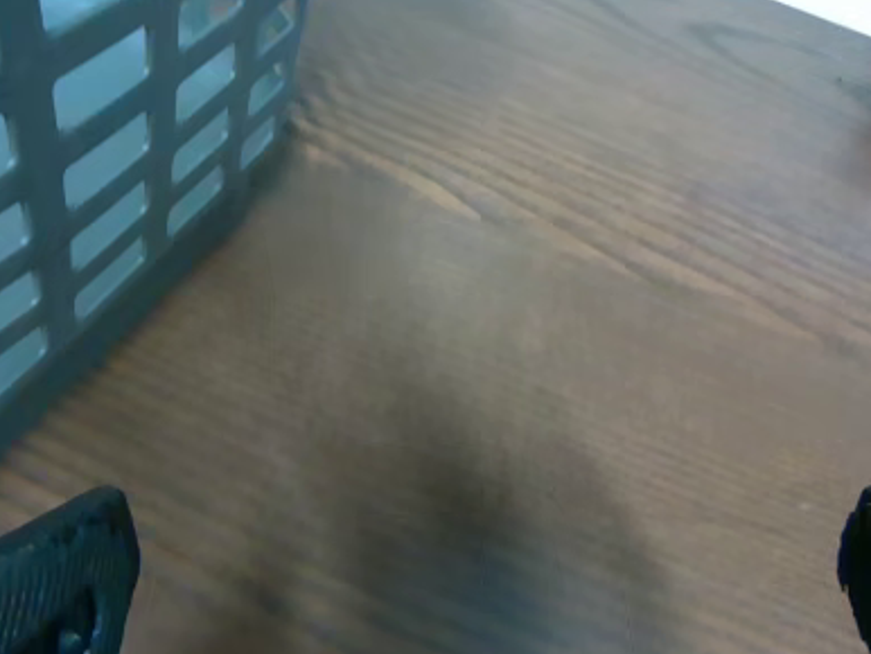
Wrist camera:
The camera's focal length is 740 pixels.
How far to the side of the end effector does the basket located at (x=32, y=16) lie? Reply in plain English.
Something like 7.4 centimetres left.

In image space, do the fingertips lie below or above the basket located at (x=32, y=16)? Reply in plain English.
In the shot, the fingertips are below the basket located at (x=32, y=16).

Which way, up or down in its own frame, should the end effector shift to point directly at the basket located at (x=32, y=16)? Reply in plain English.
Go up.

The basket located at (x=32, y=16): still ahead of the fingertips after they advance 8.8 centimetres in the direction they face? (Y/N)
N

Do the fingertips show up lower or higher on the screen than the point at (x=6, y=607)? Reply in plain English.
In the camera image, the fingertips appear higher than the point at (x=6, y=607).

